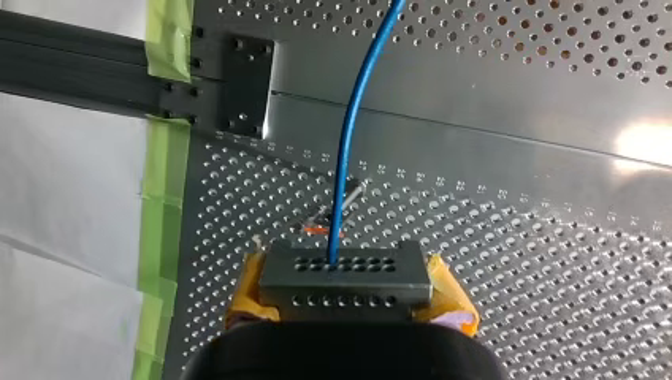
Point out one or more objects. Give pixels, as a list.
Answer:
- connector [346,269]

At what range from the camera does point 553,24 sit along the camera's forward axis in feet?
1.382

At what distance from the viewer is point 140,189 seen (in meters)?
0.551

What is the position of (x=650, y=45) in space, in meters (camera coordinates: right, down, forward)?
(0.267, -0.136, 0.408)

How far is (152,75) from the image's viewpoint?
517 millimetres

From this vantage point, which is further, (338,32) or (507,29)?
(338,32)

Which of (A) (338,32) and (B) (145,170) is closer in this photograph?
(A) (338,32)

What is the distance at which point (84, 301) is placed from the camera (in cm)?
61.1

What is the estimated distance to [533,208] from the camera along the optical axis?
0.460 meters

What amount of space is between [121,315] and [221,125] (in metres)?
0.282

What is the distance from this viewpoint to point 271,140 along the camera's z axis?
19.82 inches

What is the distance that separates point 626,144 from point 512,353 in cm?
23.3

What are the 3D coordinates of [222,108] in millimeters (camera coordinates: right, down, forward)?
(-122, -100, 504)

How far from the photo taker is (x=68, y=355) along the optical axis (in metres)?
0.644

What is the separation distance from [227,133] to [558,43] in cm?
33.3

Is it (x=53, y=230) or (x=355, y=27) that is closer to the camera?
(x=355, y=27)

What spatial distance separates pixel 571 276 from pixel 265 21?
0.392 meters

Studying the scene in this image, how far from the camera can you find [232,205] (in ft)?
1.738
